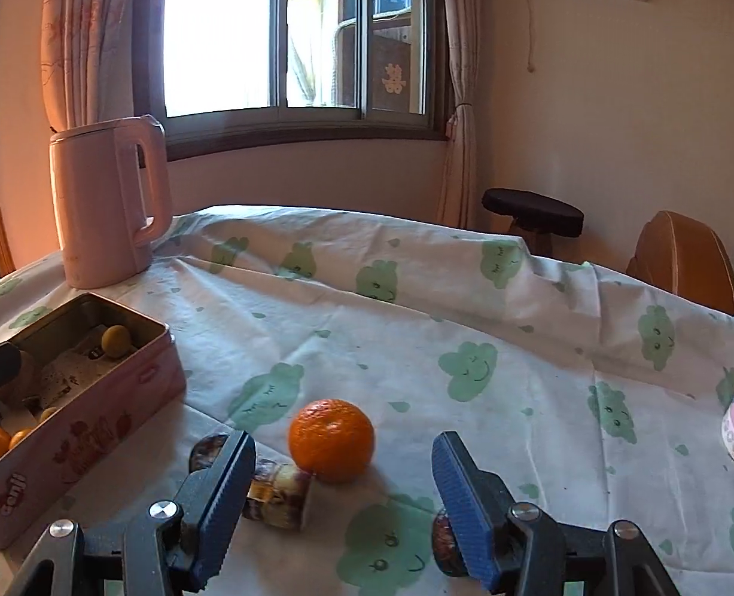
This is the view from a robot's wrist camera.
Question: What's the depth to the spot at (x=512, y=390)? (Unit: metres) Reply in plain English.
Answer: The camera is separated from the spot at (x=512, y=390) by 0.248 m.

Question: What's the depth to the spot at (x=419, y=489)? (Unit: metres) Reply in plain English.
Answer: The camera is separated from the spot at (x=419, y=489) by 0.177 m.

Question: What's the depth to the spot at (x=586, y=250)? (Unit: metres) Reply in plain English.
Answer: The camera is separated from the spot at (x=586, y=250) by 2.085 m.

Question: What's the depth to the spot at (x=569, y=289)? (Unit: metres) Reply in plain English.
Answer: The camera is separated from the spot at (x=569, y=289) by 0.311 m.

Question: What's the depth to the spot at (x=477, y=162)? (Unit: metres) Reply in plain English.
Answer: The camera is separated from the spot at (x=477, y=162) by 2.189 m.

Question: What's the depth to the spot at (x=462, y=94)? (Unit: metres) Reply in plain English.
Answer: The camera is separated from the spot at (x=462, y=94) by 1.963 m.

